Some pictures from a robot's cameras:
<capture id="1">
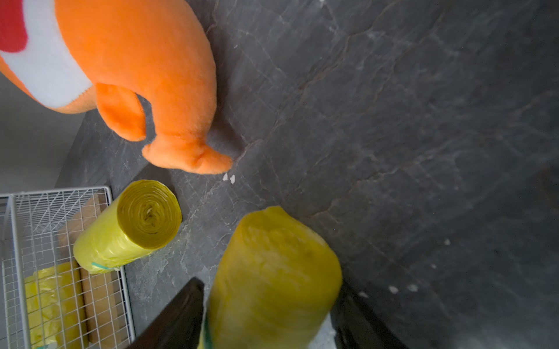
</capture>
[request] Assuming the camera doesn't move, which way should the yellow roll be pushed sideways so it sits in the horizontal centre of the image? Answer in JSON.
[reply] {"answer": "right"}
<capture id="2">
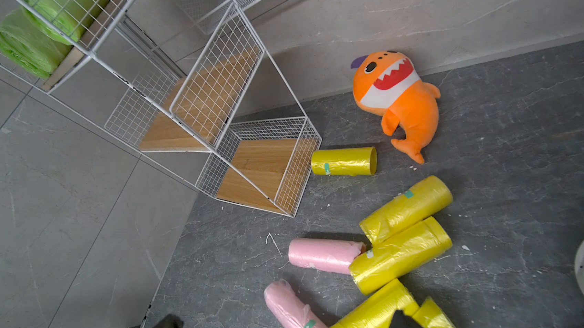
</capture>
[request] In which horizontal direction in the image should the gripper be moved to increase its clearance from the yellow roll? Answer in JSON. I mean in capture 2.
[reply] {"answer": "left"}
